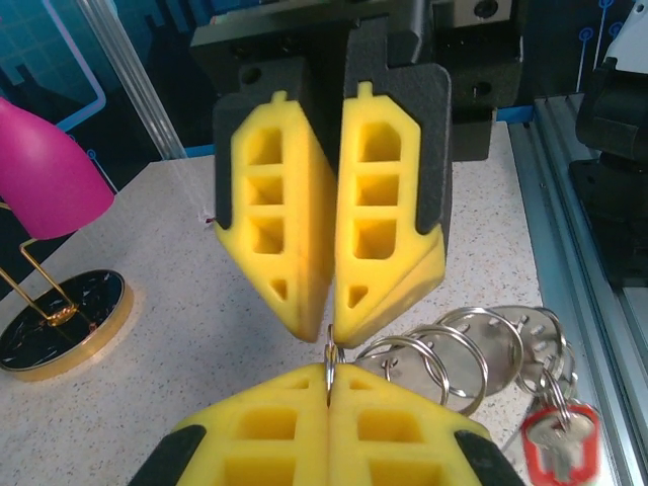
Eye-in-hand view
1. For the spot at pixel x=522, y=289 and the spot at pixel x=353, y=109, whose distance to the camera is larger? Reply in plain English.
Between the spot at pixel x=522, y=289 and the spot at pixel x=353, y=109, the greater distance from the camera belongs to the spot at pixel x=522, y=289.
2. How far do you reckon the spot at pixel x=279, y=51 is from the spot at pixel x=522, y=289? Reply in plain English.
The direct distance between the spot at pixel x=279, y=51 and the spot at pixel x=522, y=289 works out to 13.0 inches.
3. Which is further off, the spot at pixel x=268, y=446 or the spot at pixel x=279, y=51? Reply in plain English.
Between the spot at pixel x=268, y=446 and the spot at pixel x=279, y=51, the object deeper in the scene is the spot at pixel x=279, y=51.
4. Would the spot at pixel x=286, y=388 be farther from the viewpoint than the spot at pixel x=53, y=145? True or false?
false
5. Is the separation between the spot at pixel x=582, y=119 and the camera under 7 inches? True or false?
false
